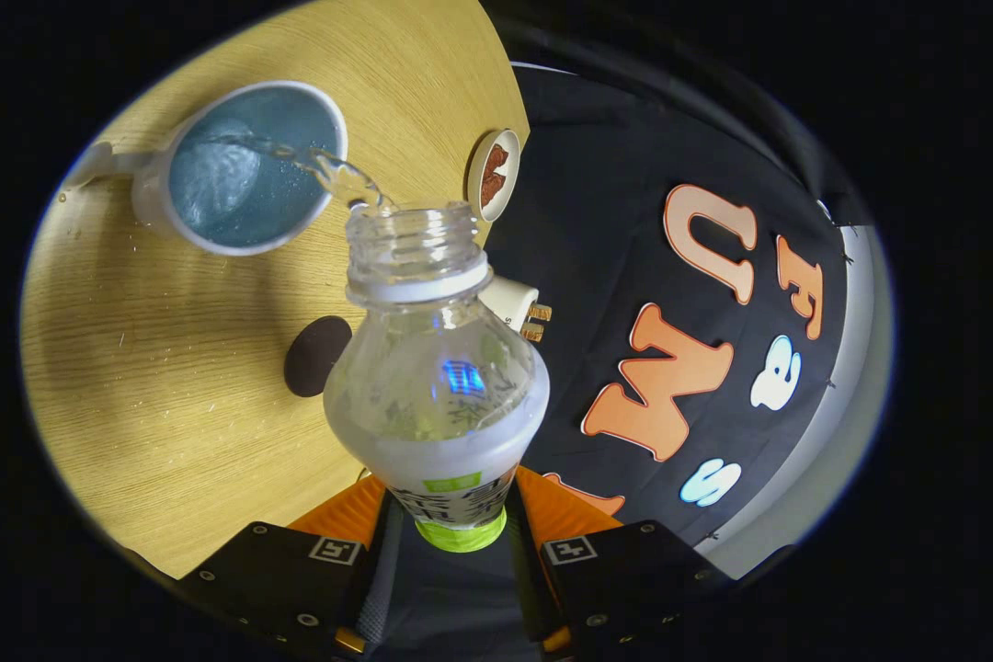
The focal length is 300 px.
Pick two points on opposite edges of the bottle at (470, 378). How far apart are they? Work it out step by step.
True size ≈ 5.9 cm
Edge pixels: (338, 360), (548, 389)
Size in the image = √((548 − 338)² + (389 − 360)²) = 212 px
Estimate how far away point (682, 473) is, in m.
0.54
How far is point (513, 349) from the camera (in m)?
0.08
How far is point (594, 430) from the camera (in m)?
0.61
